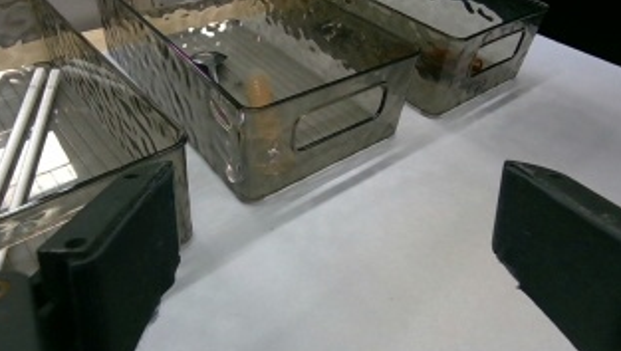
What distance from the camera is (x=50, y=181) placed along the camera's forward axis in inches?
10.97

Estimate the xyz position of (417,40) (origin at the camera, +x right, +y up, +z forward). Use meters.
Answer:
(0.089, 0.112, 0.354)

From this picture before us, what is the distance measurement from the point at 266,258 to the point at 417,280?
0.089 metres

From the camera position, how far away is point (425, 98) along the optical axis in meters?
0.376

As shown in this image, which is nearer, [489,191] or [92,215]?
[92,215]

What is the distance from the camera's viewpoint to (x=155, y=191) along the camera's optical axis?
3.35 inches

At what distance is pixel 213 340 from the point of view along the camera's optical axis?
0.708 feet

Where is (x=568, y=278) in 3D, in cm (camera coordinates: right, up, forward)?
(4.7, -1.9, 8.0)

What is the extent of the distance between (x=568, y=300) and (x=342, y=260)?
0.603 feet

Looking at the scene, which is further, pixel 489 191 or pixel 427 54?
pixel 427 54

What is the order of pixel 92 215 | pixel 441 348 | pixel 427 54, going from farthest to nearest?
pixel 427 54 → pixel 441 348 → pixel 92 215

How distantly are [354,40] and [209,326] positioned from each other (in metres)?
0.249

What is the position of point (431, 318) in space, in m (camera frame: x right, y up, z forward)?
(0.065, -0.077, 0.238)

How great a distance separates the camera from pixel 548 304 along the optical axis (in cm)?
8.6

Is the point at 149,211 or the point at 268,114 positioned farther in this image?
the point at 268,114

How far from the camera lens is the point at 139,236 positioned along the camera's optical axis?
7.8 cm

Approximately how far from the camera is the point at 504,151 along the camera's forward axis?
1.168 feet

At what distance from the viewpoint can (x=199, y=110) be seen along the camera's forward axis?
284 mm

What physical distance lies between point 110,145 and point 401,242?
0.707 ft

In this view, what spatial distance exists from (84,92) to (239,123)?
0.161 meters

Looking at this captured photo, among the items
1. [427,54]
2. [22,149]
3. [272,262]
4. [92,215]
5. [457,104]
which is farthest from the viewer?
[457,104]

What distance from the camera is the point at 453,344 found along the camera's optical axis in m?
0.228

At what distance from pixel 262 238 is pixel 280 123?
0.234 feet
